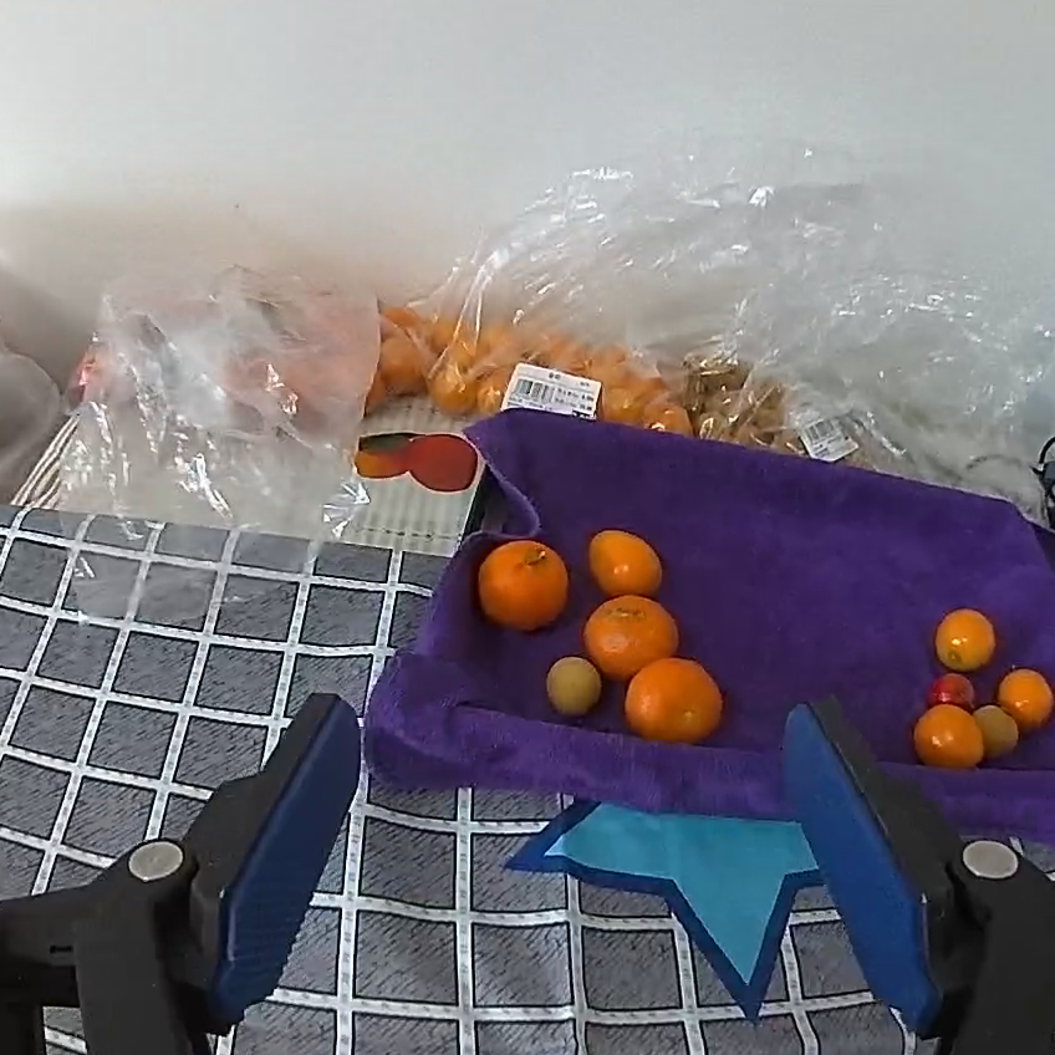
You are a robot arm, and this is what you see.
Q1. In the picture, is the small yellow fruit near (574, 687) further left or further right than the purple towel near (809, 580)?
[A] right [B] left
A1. B

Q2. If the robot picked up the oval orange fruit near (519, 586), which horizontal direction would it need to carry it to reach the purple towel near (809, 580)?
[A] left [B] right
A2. B

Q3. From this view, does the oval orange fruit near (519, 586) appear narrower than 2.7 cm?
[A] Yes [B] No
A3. B

